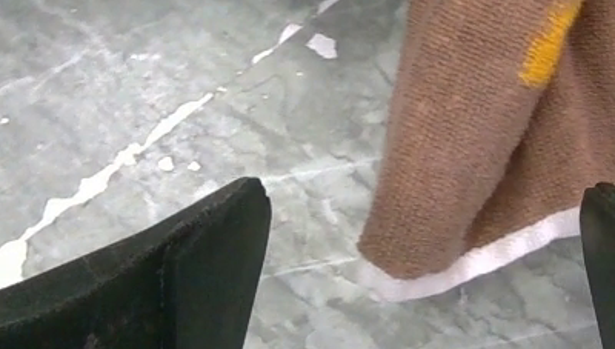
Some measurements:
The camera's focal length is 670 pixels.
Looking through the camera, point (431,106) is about 5.6 in away.
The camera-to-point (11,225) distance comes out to 9.1 in.
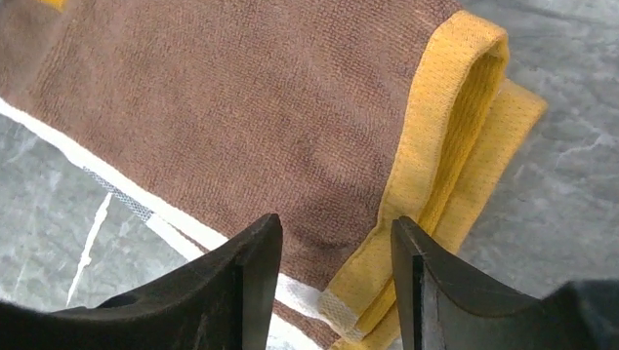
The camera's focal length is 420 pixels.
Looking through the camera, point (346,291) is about 6.0 in away.
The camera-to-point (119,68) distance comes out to 7.8 in.
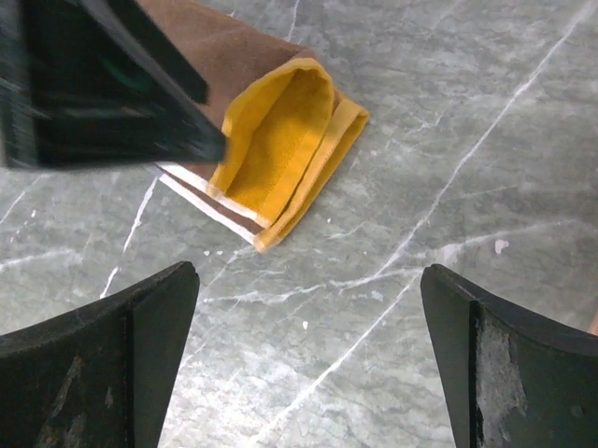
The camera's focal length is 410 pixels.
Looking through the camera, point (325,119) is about 10.7 in away.
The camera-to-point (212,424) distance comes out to 11.6 in.
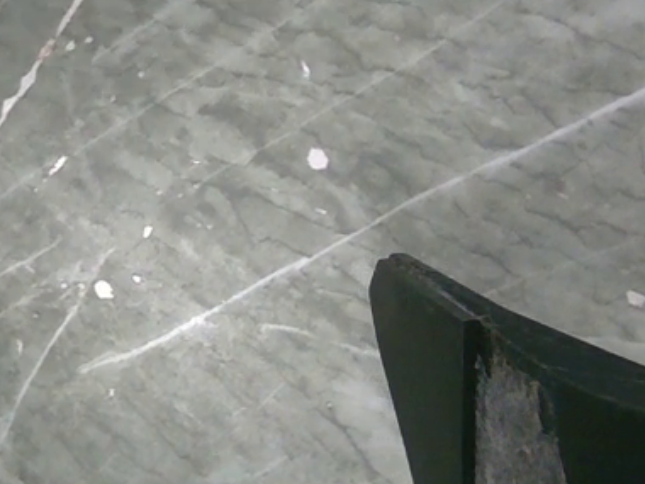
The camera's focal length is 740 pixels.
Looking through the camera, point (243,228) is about 9.9 in away.
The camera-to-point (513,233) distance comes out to 8.9 in.
